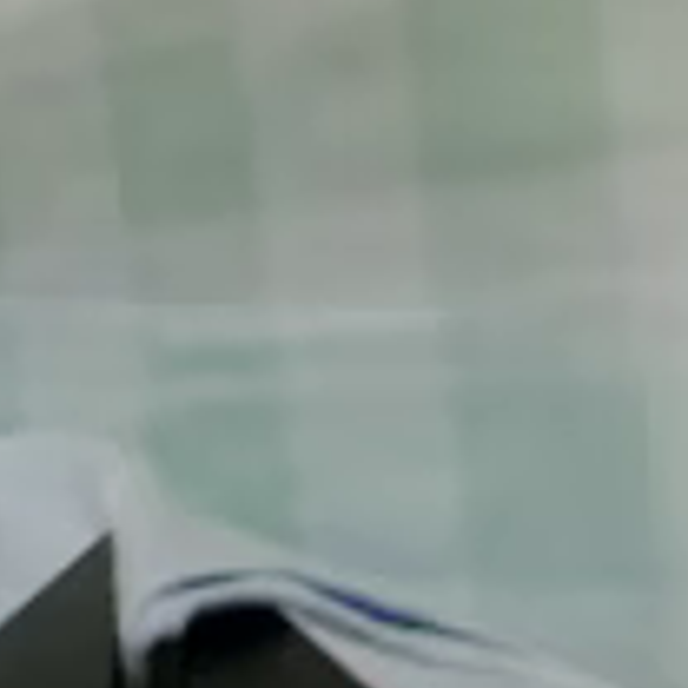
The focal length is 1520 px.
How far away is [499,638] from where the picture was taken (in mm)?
302

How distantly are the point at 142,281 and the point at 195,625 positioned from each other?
183 millimetres

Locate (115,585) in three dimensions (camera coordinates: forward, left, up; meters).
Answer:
(0.176, 0.027, -0.028)

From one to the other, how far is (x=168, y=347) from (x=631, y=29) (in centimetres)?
12.4

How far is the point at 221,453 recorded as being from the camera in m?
0.33

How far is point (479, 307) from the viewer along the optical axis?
292mm

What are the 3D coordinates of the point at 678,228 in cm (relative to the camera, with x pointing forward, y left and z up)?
(26.9, -5.6, 2.0)

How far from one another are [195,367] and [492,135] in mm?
88

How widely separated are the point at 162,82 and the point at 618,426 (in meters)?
0.12

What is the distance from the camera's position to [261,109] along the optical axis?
0.31 meters

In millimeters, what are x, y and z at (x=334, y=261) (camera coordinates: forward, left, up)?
(308, 2, 17)

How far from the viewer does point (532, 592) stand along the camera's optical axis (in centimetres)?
29.7

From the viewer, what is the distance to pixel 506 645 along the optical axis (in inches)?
11.85

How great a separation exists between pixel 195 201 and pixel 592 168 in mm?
90

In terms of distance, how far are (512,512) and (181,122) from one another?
10.7 cm

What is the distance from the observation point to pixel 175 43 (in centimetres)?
32.2

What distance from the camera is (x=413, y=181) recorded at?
0.30 m

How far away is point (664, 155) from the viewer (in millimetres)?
268
